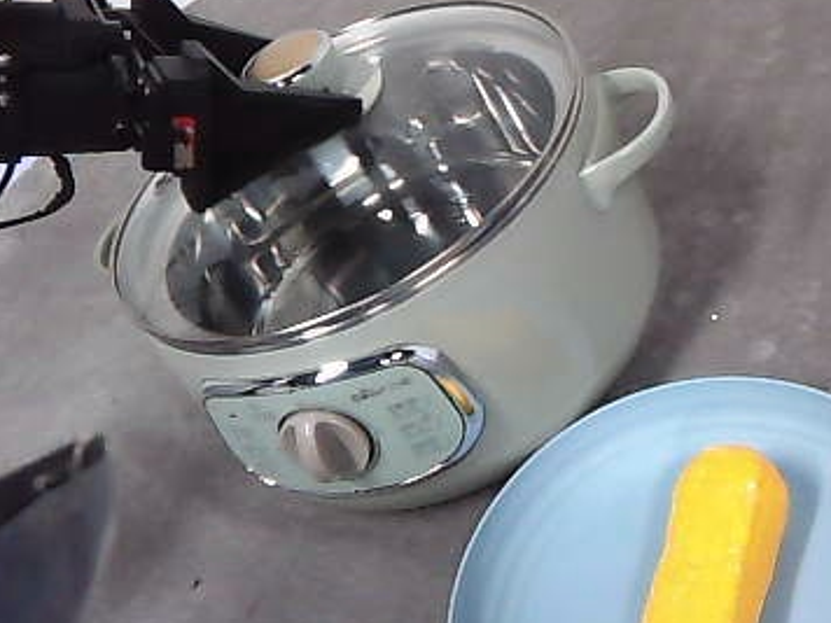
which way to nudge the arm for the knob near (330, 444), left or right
left
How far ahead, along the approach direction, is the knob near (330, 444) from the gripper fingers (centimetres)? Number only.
26.3
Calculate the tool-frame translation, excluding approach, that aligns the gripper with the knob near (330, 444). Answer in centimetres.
left by 6.4, then down by 15.6
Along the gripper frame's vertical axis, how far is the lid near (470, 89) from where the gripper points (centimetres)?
down by 4.5
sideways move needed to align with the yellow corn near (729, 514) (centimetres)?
right by 9.1
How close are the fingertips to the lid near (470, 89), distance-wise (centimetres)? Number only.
44.1
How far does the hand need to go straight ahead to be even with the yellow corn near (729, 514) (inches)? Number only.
8.4
